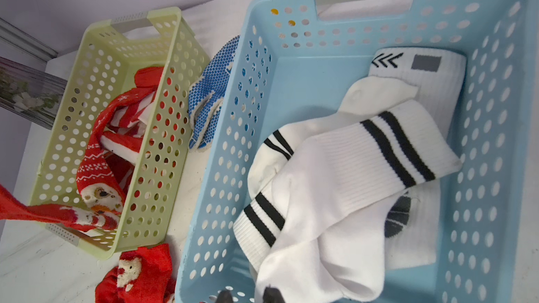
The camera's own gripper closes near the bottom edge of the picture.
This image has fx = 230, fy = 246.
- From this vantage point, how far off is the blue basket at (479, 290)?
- 141 mm
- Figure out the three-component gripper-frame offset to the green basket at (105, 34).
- left 229 mm, up 101 mm and forward 360 mm
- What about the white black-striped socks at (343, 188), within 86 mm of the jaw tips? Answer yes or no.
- no
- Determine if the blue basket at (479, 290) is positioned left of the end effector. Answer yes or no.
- no
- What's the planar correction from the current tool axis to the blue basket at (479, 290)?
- right 141 mm and down 37 mm
